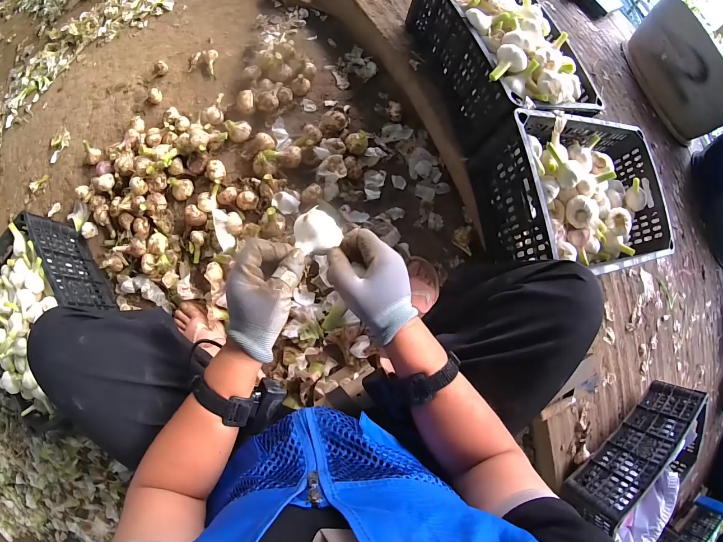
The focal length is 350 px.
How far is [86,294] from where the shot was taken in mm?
570

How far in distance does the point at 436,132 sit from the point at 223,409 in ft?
2.346

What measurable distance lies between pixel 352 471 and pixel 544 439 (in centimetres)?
70.5

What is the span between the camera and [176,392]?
35.5 centimetres

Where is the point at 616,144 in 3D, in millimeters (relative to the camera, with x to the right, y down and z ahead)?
(655, -301, 643)

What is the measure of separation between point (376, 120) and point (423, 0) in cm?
35.2

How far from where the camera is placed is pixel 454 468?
34.6 centimetres

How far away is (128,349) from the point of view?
0.330 m

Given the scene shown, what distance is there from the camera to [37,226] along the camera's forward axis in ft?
1.594

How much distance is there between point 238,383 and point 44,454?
686mm

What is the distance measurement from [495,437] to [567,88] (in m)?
0.588

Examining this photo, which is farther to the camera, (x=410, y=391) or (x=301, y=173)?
(x=301, y=173)

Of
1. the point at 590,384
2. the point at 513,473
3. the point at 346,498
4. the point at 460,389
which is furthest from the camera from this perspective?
the point at 590,384

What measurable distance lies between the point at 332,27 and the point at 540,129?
26.43 inches

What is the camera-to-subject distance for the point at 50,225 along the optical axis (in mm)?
537

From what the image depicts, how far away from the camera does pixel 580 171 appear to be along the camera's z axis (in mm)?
544

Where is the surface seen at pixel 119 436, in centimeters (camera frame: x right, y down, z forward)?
(-26.4, 19.3, 28.4)

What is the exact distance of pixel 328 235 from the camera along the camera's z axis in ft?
1.226

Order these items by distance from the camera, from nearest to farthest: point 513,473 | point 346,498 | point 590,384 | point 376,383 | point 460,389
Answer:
point 346,498, point 513,473, point 460,389, point 376,383, point 590,384

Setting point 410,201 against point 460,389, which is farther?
point 410,201

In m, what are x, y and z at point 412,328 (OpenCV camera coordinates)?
(0.058, 0.064, 0.380)

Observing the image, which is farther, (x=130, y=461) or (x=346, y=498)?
(x=130, y=461)

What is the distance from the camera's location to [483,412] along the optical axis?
348mm
